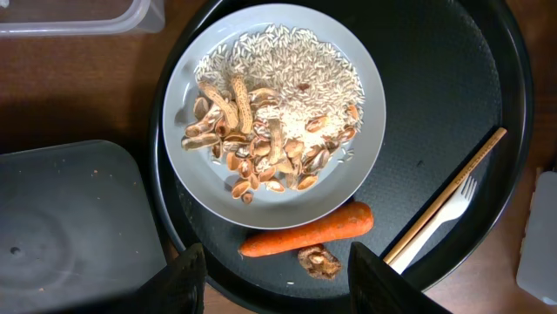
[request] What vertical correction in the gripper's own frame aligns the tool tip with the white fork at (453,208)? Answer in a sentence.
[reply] The up/down offset of the white fork at (453,208) from the tool axis, in the gripper frame, is 11.0 cm down.
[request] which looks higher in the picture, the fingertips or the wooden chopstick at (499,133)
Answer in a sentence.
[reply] In the picture, the wooden chopstick at (499,133) appears higher than the fingertips.
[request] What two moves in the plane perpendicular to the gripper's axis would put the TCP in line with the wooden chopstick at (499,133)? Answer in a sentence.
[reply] To line the gripper up with the wooden chopstick at (499,133) in its own frame, it should move 23.0 cm to the right and 3.4 cm down.
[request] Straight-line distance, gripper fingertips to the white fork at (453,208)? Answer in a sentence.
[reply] The white fork at (453,208) lies roughly 28.0 cm from the fingertips.
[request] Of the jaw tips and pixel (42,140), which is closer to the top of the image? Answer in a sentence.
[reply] Pixel (42,140) is nearer the top of the image than the jaw tips.
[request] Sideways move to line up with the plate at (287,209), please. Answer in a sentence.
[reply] With respect to the gripper tips, the lateral displacement of the plate at (287,209) is 0.9 cm to the right.
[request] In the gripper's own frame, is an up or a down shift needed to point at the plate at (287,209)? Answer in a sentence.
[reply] For pointing at the plate at (287,209), the required vertical shift in the tool frame is down.
